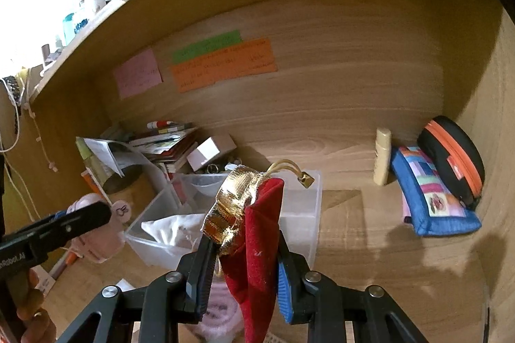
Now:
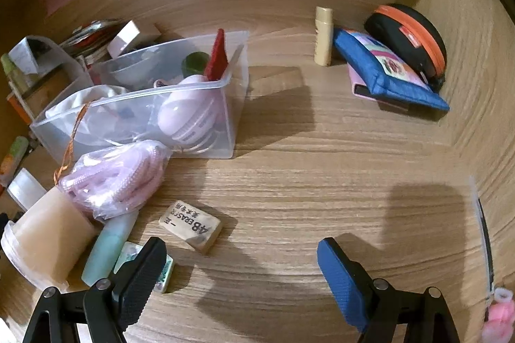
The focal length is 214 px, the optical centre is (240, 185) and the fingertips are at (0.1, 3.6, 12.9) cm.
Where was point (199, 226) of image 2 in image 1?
out of view
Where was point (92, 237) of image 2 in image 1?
out of view
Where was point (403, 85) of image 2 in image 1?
[443, 222]
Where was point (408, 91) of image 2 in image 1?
[446, 227]
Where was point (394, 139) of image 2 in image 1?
[428, 269]
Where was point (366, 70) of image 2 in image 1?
[415, 213]
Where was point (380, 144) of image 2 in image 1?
[415, 277]
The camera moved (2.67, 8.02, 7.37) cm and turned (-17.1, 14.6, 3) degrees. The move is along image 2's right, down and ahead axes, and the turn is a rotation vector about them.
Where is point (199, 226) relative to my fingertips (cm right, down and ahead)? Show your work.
Match in image 1: out of view, so can't triangulate
Depth ≈ 13.3 cm
Right of the camera ≈ -2.6 cm
Down from the camera ≈ 2.7 cm
Offset = (right, down, depth) - fingertips = (-2.6, 2.7, 13.3) - (0.1, 3.6, 12.9) = (-2.7, -0.9, 0.4) cm
Would the fingertips close on that exact spot? maybe
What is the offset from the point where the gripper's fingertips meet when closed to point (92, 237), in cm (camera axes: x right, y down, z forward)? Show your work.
Match in image 1: out of view, so can't triangulate
Depth ≈ 13.5 cm
Right of the camera ≈ -11.7 cm
Down from the camera ≈ 4.1 cm
Offset = (right, down, depth) - fingertips = (-11.7, 4.1, 13.5) - (0.1, 3.6, 12.9) = (-11.8, 0.5, 0.6) cm
Would the fingertips close on that exact spot? no
